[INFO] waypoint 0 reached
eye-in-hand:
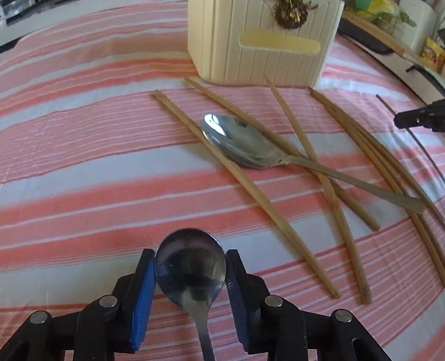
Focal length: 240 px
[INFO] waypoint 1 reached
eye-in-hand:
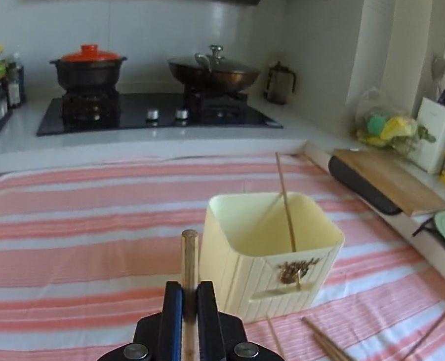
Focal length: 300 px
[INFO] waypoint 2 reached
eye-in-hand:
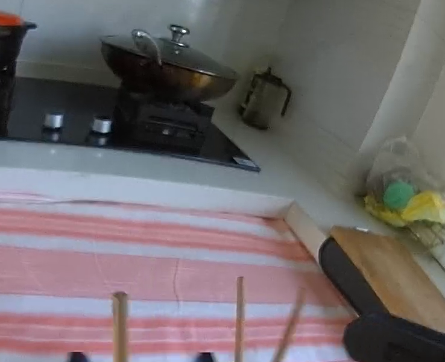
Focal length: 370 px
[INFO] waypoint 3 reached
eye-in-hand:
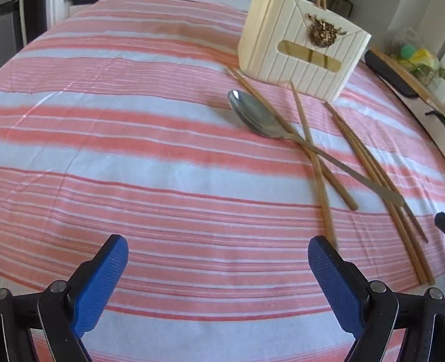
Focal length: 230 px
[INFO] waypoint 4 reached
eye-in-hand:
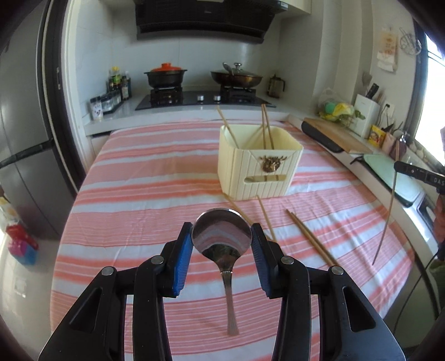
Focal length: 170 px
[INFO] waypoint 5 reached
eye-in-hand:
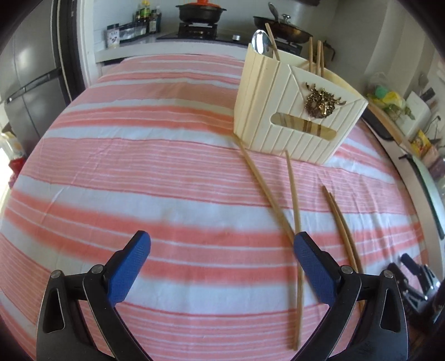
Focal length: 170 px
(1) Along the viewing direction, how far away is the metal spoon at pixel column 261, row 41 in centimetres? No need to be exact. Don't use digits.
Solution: eighteen centimetres
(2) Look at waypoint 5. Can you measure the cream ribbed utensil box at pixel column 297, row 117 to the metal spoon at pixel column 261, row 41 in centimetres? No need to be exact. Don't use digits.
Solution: fourteen centimetres
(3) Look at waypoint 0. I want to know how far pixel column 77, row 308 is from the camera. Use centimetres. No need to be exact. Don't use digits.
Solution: ten centimetres
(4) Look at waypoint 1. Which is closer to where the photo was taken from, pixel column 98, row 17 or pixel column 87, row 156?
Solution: pixel column 87, row 156
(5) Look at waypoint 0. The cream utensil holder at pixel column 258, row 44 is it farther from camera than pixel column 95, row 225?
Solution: yes
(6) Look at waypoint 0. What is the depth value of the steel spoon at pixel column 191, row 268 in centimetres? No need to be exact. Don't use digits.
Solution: ten centimetres
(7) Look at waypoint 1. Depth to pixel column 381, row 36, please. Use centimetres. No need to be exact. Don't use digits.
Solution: ninety-five centimetres
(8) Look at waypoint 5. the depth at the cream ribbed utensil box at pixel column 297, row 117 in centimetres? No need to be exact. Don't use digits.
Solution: seventeen centimetres
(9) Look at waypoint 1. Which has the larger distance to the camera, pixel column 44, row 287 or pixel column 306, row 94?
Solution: pixel column 306, row 94
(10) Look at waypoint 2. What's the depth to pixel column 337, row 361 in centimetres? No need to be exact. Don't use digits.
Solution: forty-five centimetres
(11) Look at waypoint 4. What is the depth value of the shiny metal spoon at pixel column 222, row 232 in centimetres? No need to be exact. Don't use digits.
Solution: twelve centimetres
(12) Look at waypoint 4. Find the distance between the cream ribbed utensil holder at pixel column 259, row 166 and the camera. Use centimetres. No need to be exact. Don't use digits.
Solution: thirty-one centimetres
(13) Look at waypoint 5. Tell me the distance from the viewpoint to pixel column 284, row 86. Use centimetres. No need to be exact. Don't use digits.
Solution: fourteen centimetres
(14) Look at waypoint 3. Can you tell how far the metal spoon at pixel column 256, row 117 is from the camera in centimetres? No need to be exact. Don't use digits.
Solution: twenty-one centimetres
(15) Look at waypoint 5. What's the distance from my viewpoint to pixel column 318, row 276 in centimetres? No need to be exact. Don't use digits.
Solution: seven centimetres
